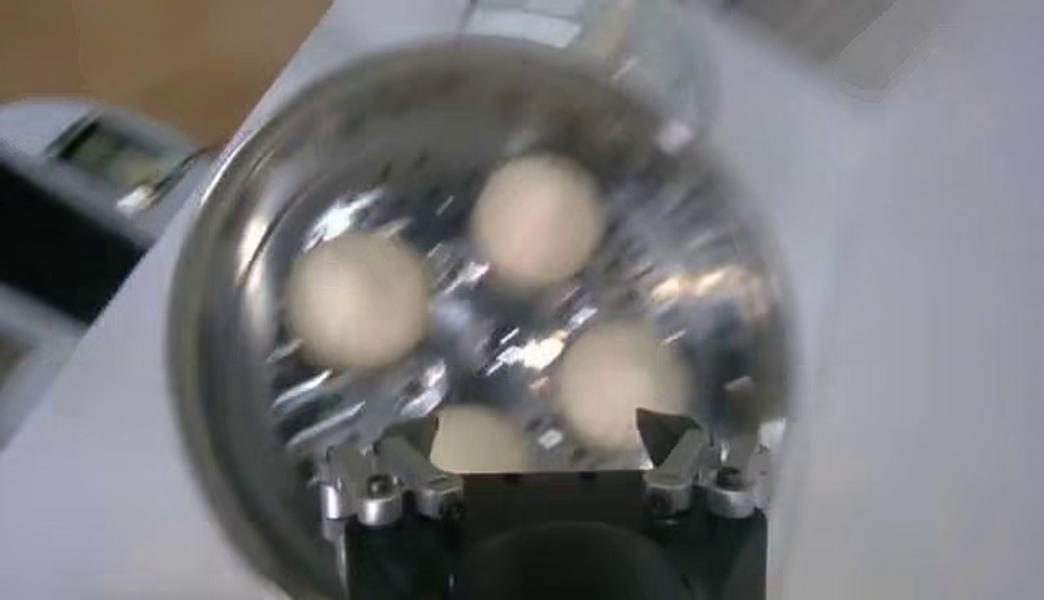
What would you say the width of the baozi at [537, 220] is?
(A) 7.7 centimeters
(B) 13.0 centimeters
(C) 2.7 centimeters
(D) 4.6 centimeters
(A) 7.7 centimeters
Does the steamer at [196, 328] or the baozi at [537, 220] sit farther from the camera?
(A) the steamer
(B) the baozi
(B) the baozi
